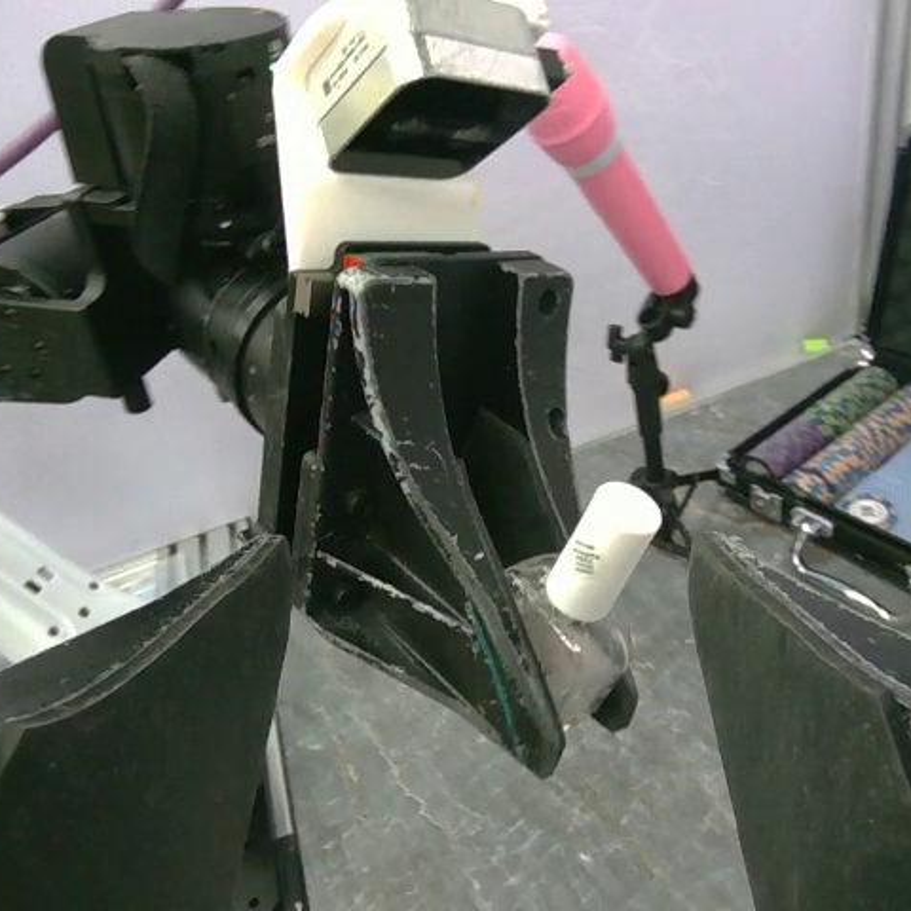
### Rotate this image 180 degrees: would the white cap at x=617, y=526 then appear lower than the pink microphone?
No.

### If the image were mirrored left to right before planning, on which side, left or right, would the white cap at x=617, y=526 appear?
Left.

### In a 1x2 grid whose cells are indexed by increasing x, which cell contains the white cap at x=617, y=526, column 0 or column 1?
Column 1.

